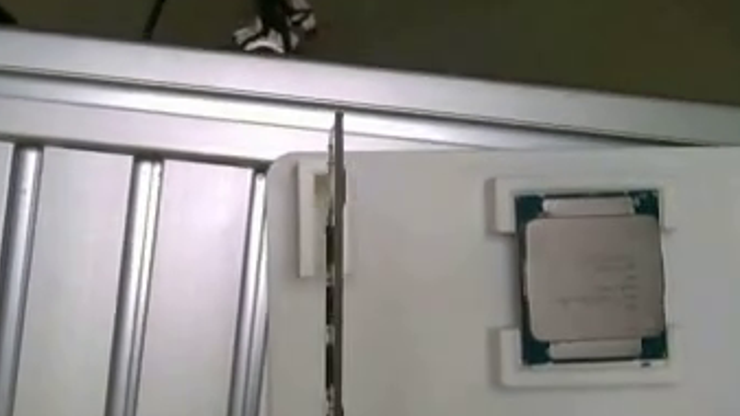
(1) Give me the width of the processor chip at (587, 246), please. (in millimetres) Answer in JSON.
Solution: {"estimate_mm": 43}
